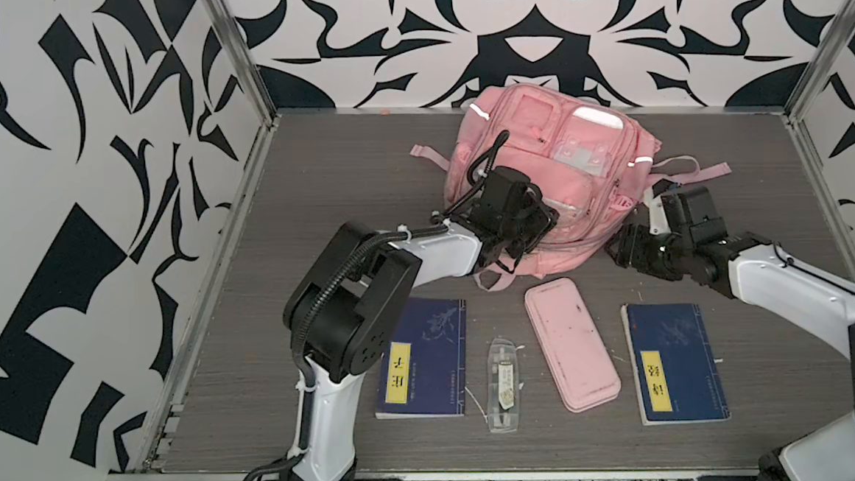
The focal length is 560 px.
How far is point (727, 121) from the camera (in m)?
1.256
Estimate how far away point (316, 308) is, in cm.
47.3
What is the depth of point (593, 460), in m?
0.801
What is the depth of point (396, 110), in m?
1.274
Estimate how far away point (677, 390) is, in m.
0.853
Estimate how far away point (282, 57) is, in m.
1.186
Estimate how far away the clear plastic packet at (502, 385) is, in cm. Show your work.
Edge pixels: (502, 336), (502, 434)
Actual size ≈ 14.3 cm
Size in the image = 434 - 336 = 98 px
Distance = focal length · actual size / size in the image = 560 · 14.3 / 98 = 81.7 cm
